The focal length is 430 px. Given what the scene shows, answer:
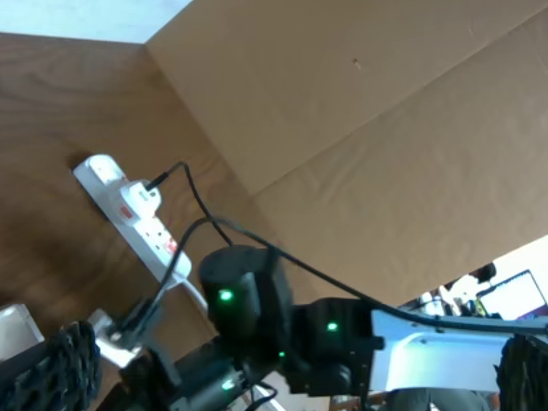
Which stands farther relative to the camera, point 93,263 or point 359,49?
point 359,49

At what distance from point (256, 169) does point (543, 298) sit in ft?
7.886

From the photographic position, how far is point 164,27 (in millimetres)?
929

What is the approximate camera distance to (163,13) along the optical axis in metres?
0.878

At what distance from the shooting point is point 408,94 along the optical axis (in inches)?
33.35

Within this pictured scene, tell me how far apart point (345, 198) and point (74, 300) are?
62.0cm

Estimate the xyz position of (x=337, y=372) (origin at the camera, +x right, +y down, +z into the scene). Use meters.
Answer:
(0.053, 0.139, 0.355)

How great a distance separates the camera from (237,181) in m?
0.993

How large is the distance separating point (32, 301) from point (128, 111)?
0.419 metres

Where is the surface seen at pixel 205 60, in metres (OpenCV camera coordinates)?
(-0.147, -0.312, 0.931)

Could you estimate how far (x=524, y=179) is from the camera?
0.840 metres

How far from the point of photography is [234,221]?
0.880 m

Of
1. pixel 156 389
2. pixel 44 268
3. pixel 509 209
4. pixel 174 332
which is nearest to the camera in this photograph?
pixel 156 389

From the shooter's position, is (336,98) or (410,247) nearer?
(336,98)

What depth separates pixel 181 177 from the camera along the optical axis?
80.2 centimetres

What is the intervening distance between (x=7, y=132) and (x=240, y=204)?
1.652 feet

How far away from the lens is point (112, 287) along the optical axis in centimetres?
53.2

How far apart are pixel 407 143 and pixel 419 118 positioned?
0.056 meters

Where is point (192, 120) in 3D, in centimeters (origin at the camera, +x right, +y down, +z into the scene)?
(-18.1, -18.8, 96.6)

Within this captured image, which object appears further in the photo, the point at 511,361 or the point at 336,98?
the point at 336,98

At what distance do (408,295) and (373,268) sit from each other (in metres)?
0.104

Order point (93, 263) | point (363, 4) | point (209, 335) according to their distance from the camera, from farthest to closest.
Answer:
point (363, 4) → point (209, 335) → point (93, 263)

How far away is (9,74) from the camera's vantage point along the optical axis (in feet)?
1.884
